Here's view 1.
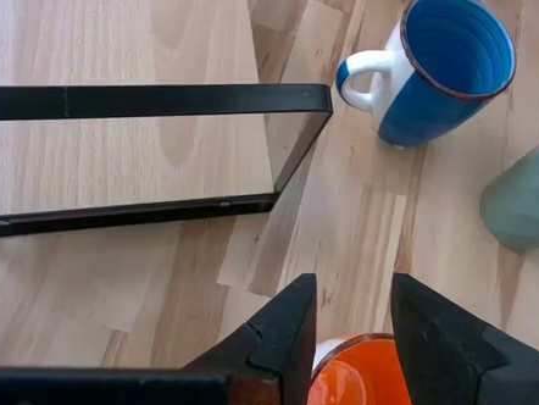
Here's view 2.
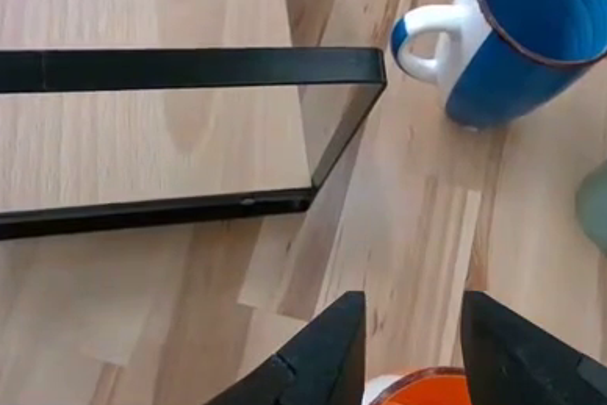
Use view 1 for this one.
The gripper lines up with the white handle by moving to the right.
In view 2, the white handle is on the right.
